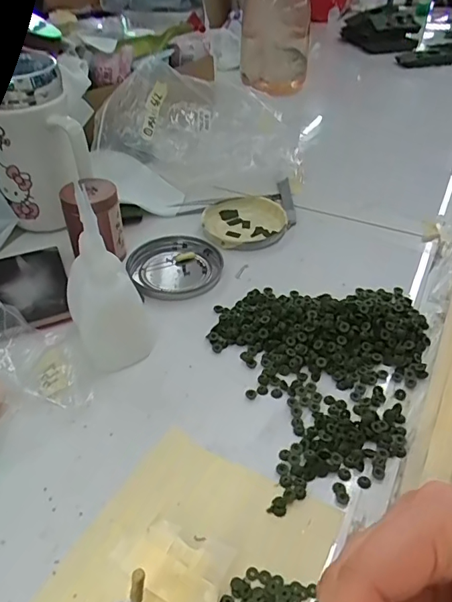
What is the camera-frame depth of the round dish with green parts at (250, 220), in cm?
46.1
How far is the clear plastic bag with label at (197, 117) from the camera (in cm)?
52.7
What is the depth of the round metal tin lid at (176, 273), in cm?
41.5
